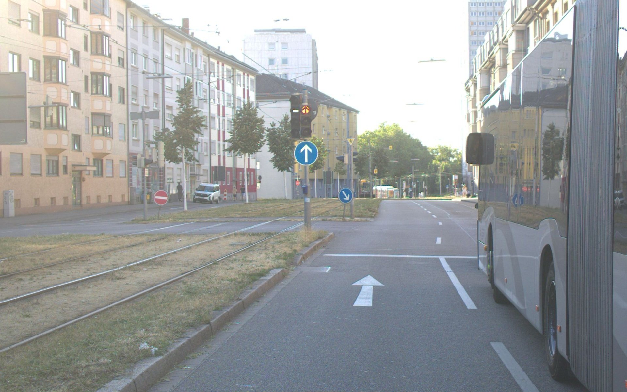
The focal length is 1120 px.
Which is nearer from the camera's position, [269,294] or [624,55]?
[624,55]

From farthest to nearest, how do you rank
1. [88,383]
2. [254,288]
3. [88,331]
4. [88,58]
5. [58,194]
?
[88,58]
[58,194]
[254,288]
[88,331]
[88,383]

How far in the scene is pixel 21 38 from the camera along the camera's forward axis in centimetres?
6159

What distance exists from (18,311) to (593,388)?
7.97m

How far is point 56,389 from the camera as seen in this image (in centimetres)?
764

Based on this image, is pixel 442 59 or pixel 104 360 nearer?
pixel 104 360

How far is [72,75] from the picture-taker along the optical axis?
67.6 meters

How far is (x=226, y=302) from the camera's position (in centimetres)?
1282

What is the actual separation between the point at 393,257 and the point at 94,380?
16276 millimetres

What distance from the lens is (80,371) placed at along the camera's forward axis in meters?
8.26

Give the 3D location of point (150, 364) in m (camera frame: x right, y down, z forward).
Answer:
(-1.23, 1.31, 8.57)

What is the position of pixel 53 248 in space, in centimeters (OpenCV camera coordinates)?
(-598, 129, 2593)

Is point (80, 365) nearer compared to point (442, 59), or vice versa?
point (80, 365)

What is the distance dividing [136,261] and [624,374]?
1656 cm

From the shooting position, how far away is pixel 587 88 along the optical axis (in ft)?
24.5

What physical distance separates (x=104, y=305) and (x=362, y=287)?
423 centimetres

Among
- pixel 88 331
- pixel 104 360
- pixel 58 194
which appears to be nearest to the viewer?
pixel 104 360

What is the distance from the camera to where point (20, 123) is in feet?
92.0

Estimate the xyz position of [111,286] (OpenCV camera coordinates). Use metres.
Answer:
(-2.94, 1.39, 16.44)

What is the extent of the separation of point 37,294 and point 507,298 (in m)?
6.40

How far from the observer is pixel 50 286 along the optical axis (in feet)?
54.6

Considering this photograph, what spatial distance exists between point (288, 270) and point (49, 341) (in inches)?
319

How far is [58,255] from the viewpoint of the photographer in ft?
76.9
